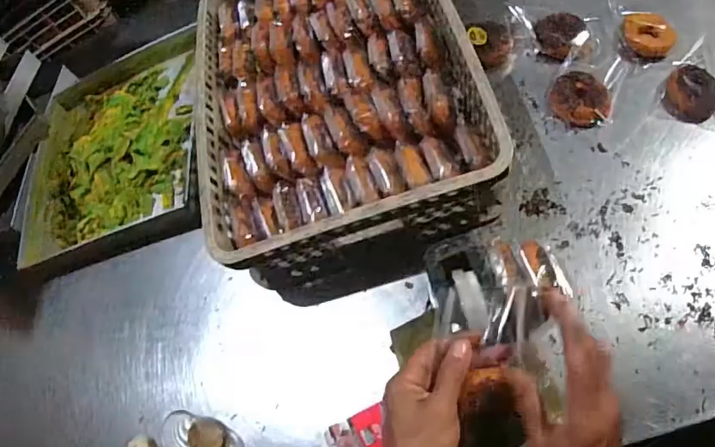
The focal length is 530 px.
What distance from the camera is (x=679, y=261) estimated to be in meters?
0.625

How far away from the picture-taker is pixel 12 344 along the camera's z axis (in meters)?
0.855

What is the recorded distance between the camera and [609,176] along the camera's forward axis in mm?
707

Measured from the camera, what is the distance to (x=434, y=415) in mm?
369

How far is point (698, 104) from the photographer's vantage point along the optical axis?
68.8 centimetres

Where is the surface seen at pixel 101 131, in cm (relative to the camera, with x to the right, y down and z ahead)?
(-50.2, -19.7, 93.9)

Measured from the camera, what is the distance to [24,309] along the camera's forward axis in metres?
0.869

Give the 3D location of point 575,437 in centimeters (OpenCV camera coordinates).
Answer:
(15.6, 15.2, 33.3)

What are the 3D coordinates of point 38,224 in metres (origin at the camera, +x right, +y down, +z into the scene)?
(-0.639, -0.029, 0.916)

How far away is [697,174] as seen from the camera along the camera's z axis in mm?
667

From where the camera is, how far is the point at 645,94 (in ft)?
2.418

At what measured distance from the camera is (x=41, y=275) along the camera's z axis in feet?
2.870
